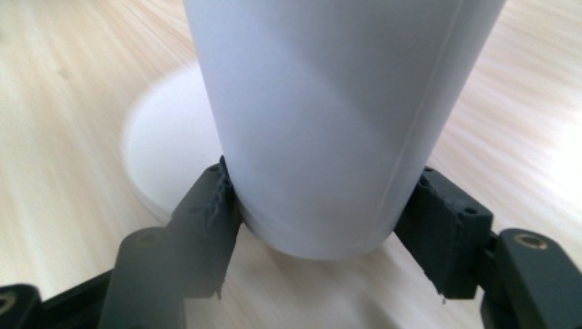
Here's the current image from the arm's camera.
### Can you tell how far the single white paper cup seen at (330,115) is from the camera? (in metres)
Roughly 0.050 meters.

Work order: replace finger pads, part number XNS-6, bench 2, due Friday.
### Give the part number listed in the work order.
The part number listed is XNS-6.

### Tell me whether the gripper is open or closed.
Partly open, with its fingers against an object.

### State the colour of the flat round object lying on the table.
The flat round object is white.

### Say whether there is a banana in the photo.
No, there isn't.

